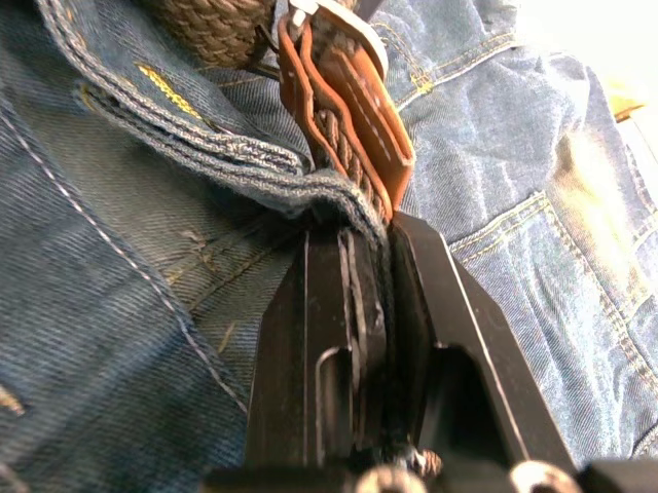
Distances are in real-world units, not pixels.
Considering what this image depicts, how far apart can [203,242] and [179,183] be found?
17 mm

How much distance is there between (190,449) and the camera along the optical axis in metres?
0.081

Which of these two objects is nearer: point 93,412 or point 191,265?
point 93,412

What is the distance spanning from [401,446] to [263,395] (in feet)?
0.088

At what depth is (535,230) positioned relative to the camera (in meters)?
0.215

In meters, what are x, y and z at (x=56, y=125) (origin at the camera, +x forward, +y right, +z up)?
(0.091, -0.063, 0.027)

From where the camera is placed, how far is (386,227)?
86 mm

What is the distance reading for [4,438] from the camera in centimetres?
6.9

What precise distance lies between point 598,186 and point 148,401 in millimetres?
314

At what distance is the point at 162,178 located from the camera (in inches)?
3.99

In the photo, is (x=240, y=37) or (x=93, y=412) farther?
(x=240, y=37)

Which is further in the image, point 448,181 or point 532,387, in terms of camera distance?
point 448,181

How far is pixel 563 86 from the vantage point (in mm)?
275

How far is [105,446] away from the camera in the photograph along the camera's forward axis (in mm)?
74

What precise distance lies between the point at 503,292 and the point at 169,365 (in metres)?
0.139

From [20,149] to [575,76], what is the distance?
349 millimetres

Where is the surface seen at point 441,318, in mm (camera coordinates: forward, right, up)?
(61, 17, -12)

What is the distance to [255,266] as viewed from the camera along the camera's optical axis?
103 millimetres

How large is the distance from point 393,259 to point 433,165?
10.6 centimetres

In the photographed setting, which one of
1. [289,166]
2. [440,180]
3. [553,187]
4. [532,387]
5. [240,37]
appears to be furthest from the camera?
[553,187]

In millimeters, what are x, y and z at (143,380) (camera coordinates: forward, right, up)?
(81, -38, -28)

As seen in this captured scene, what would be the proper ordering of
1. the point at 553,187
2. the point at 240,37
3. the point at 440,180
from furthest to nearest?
the point at 553,187 → the point at 440,180 → the point at 240,37

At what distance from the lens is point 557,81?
0.272 metres
